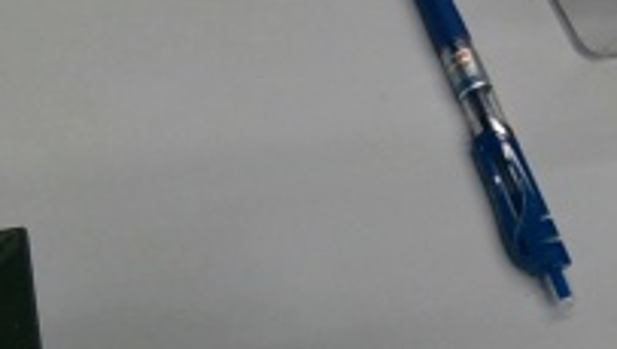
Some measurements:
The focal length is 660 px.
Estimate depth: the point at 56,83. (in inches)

Around 7.8 inches.

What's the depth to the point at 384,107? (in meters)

It's 0.223 meters away.

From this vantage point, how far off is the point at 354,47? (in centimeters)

About 23.2 centimeters.

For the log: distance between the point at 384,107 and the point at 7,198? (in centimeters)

Approximately 12.0 centimeters.

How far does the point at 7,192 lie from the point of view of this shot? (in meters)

Looks like 0.178 meters.

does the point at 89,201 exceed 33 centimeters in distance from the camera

No

